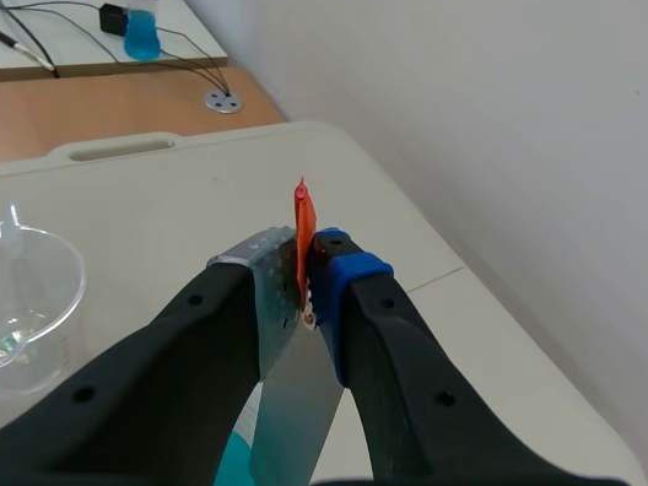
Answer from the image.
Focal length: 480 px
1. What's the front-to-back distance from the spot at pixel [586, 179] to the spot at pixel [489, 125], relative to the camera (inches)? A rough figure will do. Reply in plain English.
The spot at pixel [489, 125] is more remote from the camera than the spot at pixel [586, 179] by 3 inches.
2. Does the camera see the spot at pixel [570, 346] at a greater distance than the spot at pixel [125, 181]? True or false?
True.
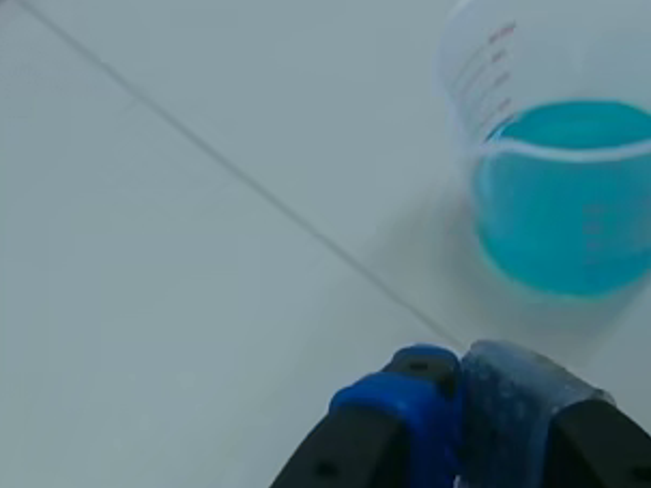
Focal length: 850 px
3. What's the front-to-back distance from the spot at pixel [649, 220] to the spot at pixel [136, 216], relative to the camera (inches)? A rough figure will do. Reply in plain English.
The spot at pixel [136, 216] is more remote from the camera than the spot at pixel [649, 220] by 4 inches.
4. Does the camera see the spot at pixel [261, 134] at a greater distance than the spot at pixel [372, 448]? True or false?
True.
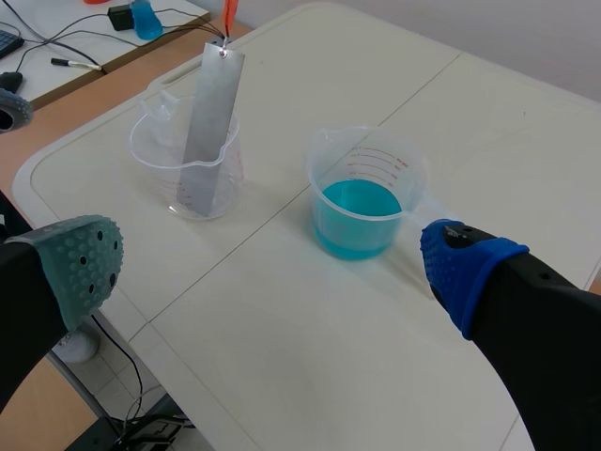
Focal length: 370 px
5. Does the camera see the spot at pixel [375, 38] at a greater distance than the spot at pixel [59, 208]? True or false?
True.
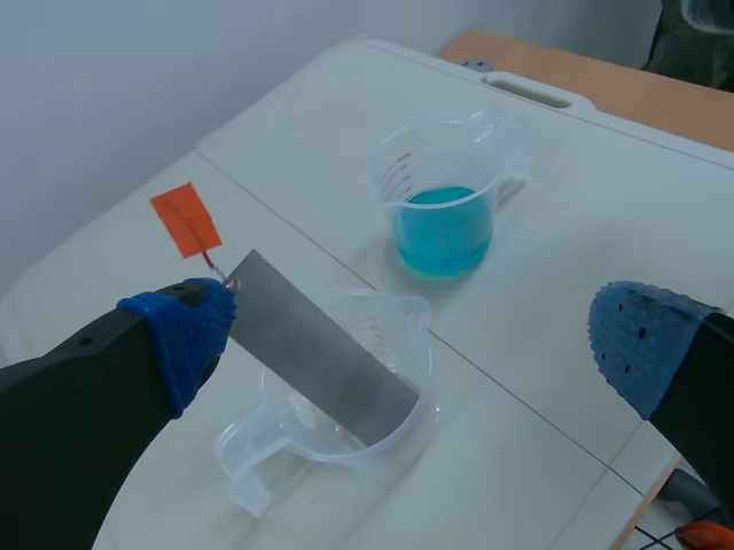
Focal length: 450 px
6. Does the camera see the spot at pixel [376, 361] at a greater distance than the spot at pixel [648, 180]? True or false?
False.
